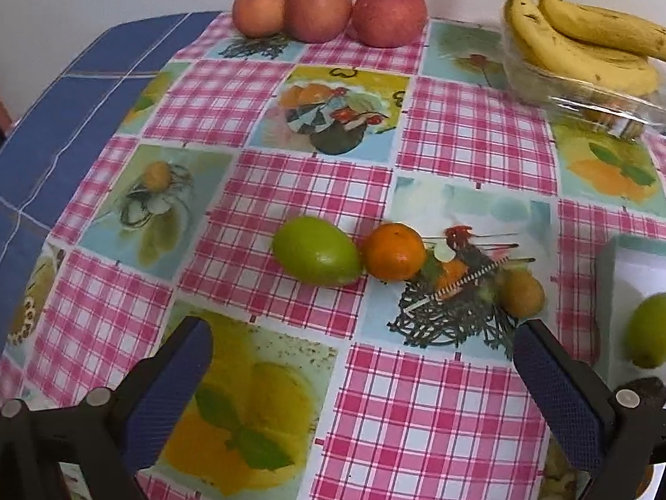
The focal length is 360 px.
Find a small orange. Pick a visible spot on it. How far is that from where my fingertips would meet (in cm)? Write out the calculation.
Where the fingertips would meet: pixel (358, 307), depth ≈ 13.1 cm
Small orange: pixel (394, 249), depth ≈ 20.0 cm
Forward = object depth - fingertip depth = 20.0 - 13.1 = 6.9 cm
Right of the fingertips ≈ 2.0 cm
Down from the fingertips ≈ -1.5 cm
Total distance = √(forward² + right² + down²) = √(6.9² + 2.0² + (-1.5)²) = 7.3 cm
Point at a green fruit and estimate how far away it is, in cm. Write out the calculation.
Position in the image: (309, 246)
Edges: (280, 226), (354, 281)
Apparent size = √((354 - 280)² + (281 - 226)²) = 92 px
Actual size ≈ 5.2 cm
Distance = focal length × actual size / apparent size = 360 × 5.2 / 92 = 20.3 cm
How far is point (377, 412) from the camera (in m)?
0.18
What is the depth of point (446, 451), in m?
0.16
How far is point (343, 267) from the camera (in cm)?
19.9
